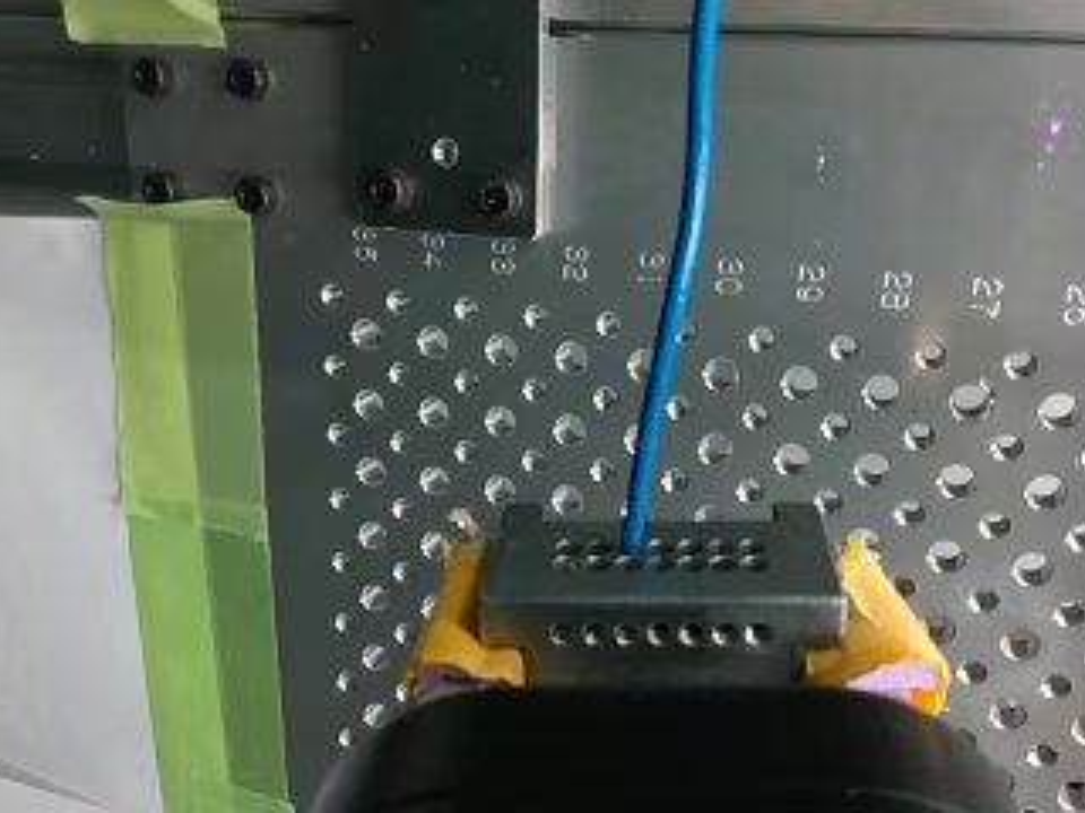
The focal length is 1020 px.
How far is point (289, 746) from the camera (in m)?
0.331
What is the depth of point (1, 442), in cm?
32.8
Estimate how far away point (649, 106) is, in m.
0.245
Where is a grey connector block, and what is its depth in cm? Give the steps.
Pixel: (666, 574)
Edge pixels: (479, 592), (845, 596)
Span in the image = √((845 - 479)² + (596 - 592)²) = 366 px
Actual span ≈ 4.1 cm
Depth = focal length · actual span / span in the image = 1020 · 4.1 / 366 = 11.4 cm
